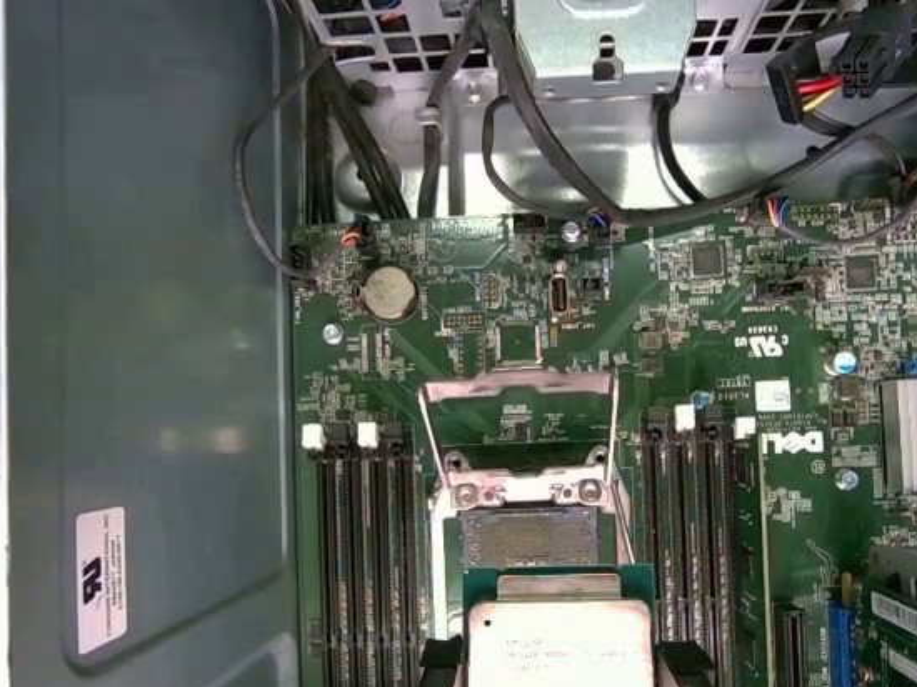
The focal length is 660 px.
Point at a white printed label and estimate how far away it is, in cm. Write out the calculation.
Pixel: (100, 529)
Edges: (99, 511), (102, 646)
Span in pixels = √((102 − 99)² + (646 − 511)²) = 135 px
True span ≈ 3.0 cm
Distance from the camera = focal length × true span / span in pixels = 660 × 3.0 / 135 = 14.7 cm
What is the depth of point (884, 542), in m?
0.25
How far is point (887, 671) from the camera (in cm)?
21.0
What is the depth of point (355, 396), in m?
0.26
